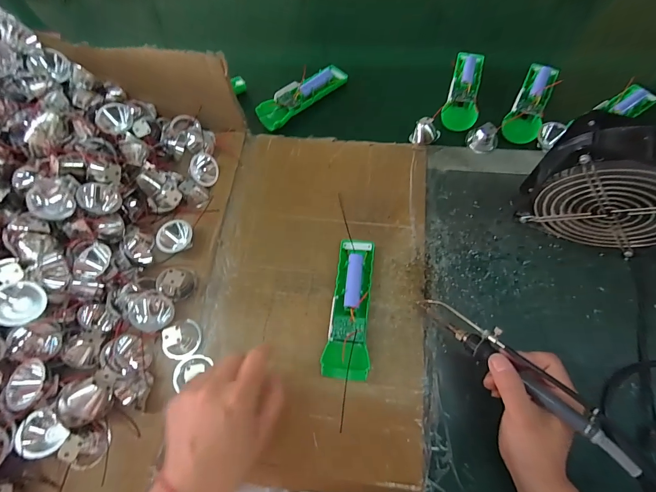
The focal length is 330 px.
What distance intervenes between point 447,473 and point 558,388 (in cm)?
14.0

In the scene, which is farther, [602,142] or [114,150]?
[114,150]

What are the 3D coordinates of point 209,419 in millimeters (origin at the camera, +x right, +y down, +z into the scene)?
(-89, 130, 247)

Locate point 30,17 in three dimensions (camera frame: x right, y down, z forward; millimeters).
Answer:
(-638, -491, 707)

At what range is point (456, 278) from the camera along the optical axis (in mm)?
406

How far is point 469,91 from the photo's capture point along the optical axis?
0.467 meters

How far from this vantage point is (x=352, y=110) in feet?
2.661

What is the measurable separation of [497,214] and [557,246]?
0.078 meters

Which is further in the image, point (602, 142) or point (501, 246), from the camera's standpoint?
point (501, 246)

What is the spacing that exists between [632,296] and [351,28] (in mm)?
715

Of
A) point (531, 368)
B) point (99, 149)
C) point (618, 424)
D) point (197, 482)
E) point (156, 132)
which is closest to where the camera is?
point (197, 482)

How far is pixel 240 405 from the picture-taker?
257 mm

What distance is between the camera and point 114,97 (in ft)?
1.456

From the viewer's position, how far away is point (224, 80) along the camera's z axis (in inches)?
16.32

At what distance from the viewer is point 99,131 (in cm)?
41.3

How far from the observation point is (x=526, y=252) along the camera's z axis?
15.94 inches

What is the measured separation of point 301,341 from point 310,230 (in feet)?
0.474

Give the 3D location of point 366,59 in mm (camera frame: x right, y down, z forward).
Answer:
(89, -431, 760)

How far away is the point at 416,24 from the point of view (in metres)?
0.682

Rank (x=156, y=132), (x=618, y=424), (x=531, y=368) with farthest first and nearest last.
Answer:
(x=156, y=132), (x=618, y=424), (x=531, y=368)

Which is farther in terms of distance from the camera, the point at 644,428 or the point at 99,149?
the point at 99,149

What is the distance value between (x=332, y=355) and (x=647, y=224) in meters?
0.329

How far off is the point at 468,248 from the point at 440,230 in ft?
0.134
